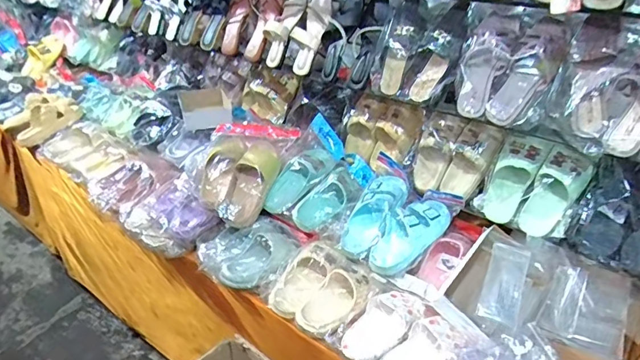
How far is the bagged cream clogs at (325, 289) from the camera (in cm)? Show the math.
Edge pixels: (345, 256), (296, 323)
True size ≈ 18.3 cm
Apparent size = √((345 − 296)² + (323 − 256)²) = 83 px
Focal length ≈ 430 px
Distance = focal length × true size / apparent size = 430 × 18.3 / 83 = 94.8 cm
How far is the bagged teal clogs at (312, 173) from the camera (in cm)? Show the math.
Edge pixels: (328, 122), (267, 212)
True size ≈ 29.4 cm
Apparent size = √((328 − 267)² + (212 − 122)²) = 109 px
Distance = focal length × true size / apparent size = 430 × 29.4 / 109 = 116.0 cm
